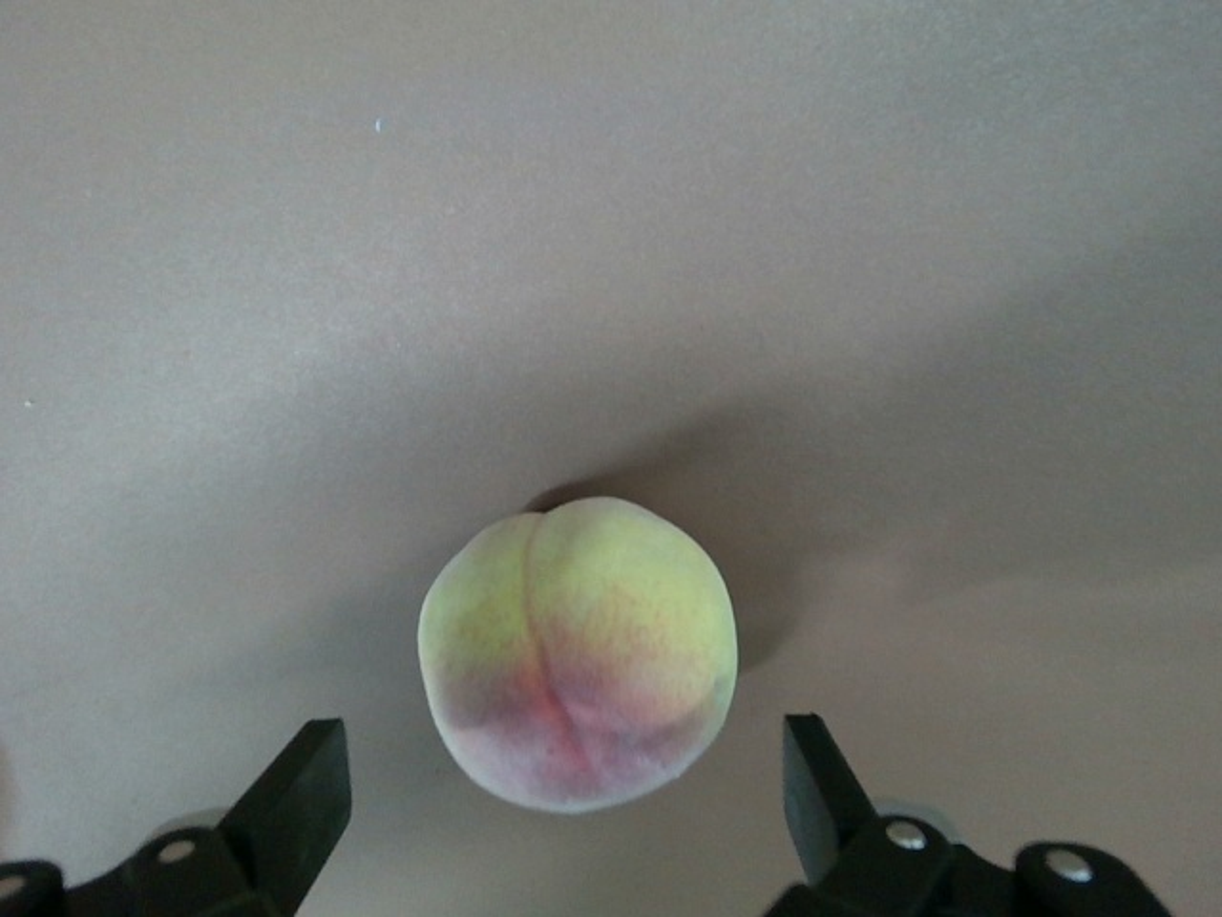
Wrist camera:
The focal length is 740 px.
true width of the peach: 0.075 metres.
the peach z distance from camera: 0.159 metres.
